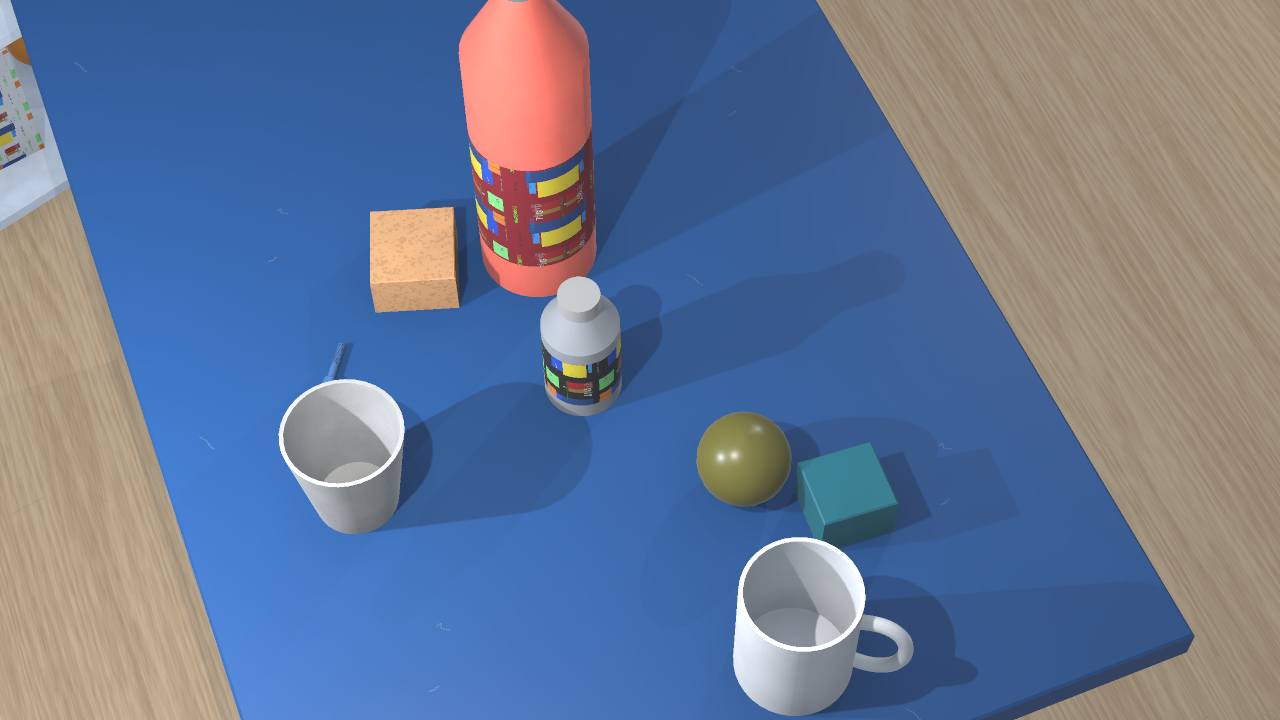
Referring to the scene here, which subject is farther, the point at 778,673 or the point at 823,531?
the point at 823,531

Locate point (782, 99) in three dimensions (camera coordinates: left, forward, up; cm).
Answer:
(-11.5, 170.5, 21.0)

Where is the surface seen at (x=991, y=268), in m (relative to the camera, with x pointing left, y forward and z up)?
(-0.421, 2.537, 0.110)

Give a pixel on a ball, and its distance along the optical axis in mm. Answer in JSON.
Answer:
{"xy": [744, 459], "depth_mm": 1453}

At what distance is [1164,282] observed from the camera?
252.5cm

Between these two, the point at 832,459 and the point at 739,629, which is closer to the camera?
the point at 739,629

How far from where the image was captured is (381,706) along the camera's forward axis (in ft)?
4.667

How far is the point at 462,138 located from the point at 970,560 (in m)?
0.530

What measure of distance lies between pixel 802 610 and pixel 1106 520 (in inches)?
9.04

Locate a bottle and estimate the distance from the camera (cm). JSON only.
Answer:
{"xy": [581, 349], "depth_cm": 147.5}

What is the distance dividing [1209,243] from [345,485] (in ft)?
4.802

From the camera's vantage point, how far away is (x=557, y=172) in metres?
1.481

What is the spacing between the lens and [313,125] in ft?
5.555

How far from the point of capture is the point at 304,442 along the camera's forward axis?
4.826 feet

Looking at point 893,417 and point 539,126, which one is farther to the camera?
point 893,417

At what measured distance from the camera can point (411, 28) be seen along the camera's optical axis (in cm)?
174.8

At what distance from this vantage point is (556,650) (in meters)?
1.444

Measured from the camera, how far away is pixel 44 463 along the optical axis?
239.8cm

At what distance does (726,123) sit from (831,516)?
38.8 cm
